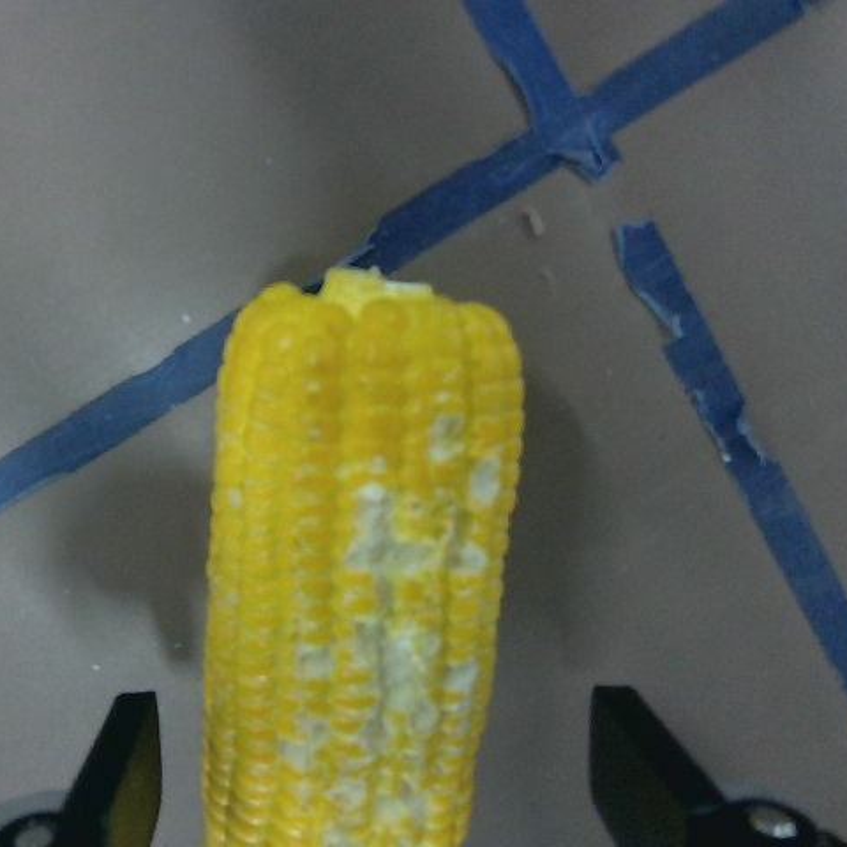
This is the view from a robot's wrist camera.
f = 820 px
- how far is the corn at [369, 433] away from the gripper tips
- I'd put it at 7.0 cm.
